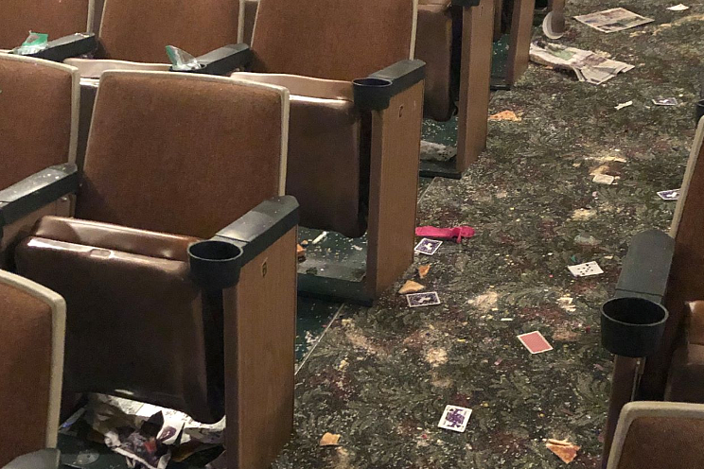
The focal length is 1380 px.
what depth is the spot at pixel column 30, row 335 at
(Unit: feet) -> 5.8 feet
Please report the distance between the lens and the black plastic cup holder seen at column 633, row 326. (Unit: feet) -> 6.6 feet
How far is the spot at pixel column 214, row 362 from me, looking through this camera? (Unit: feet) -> 7.5 feet
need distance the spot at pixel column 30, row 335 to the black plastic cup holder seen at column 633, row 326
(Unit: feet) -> 2.8 feet
